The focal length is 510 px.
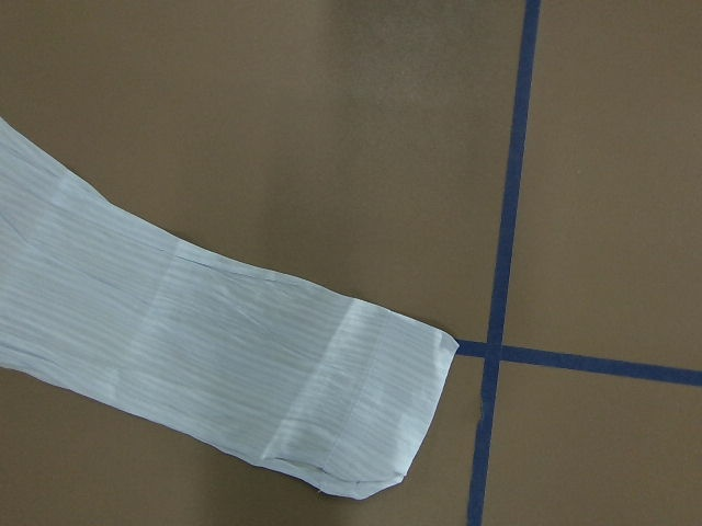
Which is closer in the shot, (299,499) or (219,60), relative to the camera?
(299,499)

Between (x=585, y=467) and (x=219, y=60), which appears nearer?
(x=585, y=467)

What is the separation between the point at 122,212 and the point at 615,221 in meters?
0.33

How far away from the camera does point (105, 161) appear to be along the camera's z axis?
0.35 metres

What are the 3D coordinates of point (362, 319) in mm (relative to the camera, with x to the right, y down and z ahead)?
(7, 38, 333)

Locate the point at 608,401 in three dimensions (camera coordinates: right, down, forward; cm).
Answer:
(16.5, 9.1, 32.7)

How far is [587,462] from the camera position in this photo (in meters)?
0.32

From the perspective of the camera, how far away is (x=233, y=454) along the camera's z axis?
0.33m

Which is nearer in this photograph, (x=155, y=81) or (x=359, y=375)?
(x=359, y=375)

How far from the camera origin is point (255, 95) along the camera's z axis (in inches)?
13.80

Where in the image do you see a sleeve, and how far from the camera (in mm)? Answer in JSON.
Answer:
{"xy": [218, 352], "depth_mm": 335}

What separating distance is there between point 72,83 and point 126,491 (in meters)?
0.28

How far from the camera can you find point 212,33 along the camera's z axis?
0.35 m

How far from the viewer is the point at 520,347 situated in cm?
33.2

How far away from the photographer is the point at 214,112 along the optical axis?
1.149 feet

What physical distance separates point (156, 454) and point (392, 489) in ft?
0.51

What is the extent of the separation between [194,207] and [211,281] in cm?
5.2

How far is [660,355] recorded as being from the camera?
329 mm
